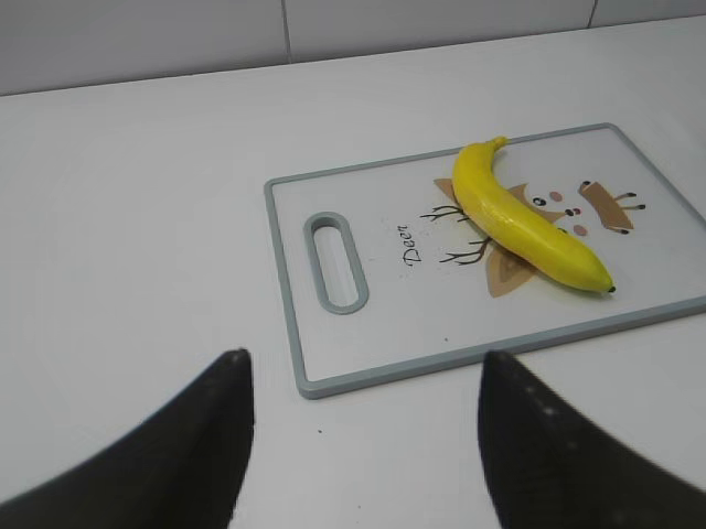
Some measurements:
Question: How far does the hand need to go straight ahead to be even with the cutting board near (364, 342)?
Answer: 250 millimetres

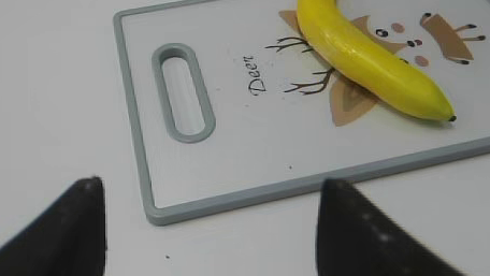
Question: How far does the hand need to go straight ahead to be even with the banana?
Answer: 311 millimetres

